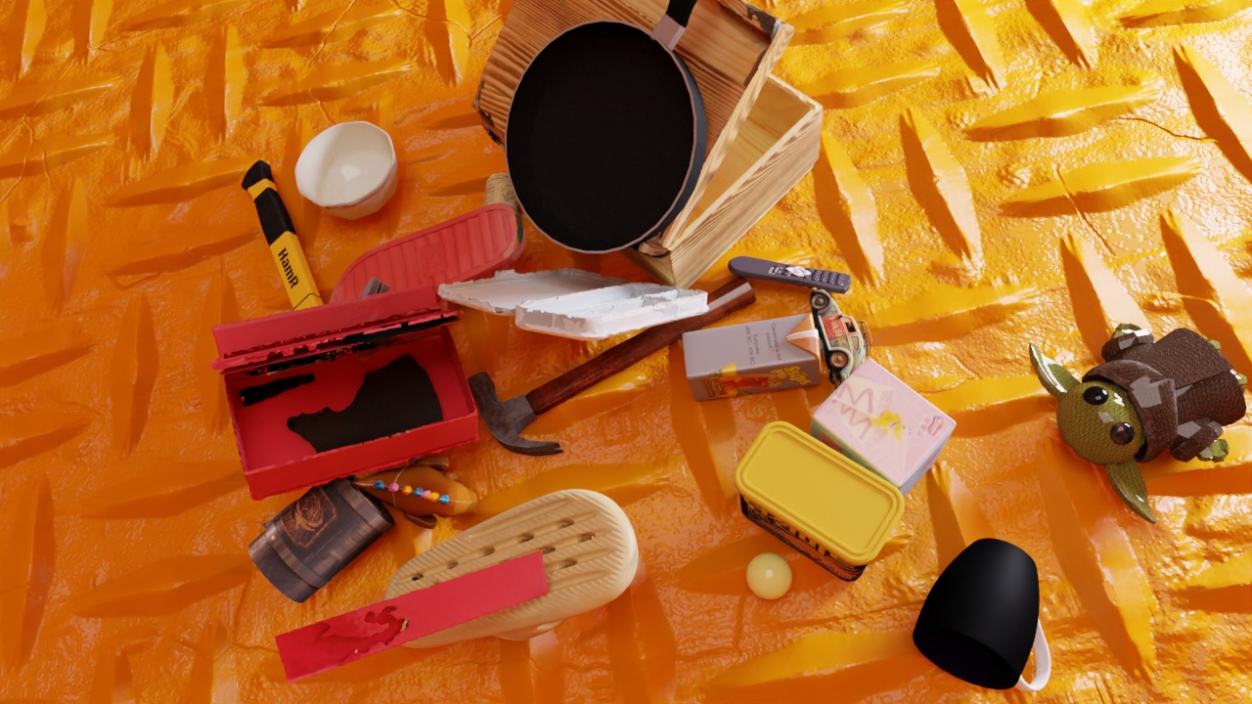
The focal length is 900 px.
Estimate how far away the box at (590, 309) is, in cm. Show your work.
Edges: (439, 287), (706, 309)
Actual size across the view ~ 25.1 cm
Size in pixels = sqrt((706 - 439)**2 + (309 - 287)**2) = 268 px
Distance = focal length * actual size / size in pixels = 900 * 25.1 / 268 = 84.3 cm
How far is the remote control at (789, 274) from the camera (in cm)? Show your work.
Edges: (728, 263), (850, 285)
Actual size across the view ~ 12.6 cm
Size in pixels = sqrt((850 - 728)**2 + (285 - 263)**2) = 124 px
Distance = focal length * actual size / size in pixels = 900 * 12.6 / 124 = 91.5 cm
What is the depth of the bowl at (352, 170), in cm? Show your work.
Edges: (294, 171), (397, 171)
Actual size across the view ~ 11.8 cm
Size in pixels = 397 - 294 = 103 px
Distance = focal length * actual size / size in pixels = 900 * 11.8 / 103 = 103.1 cm
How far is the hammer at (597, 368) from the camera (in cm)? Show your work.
Edges: (475, 403), (755, 299)
Actual size across the view ~ 30.0 cm
Size in pixels = sqrt((755 - 475)**2 + (403 - 299)**2) = 299 px
Distance = focal length * actual size / size in pixels = 900 * 30.0 / 299 = 90.3 cm
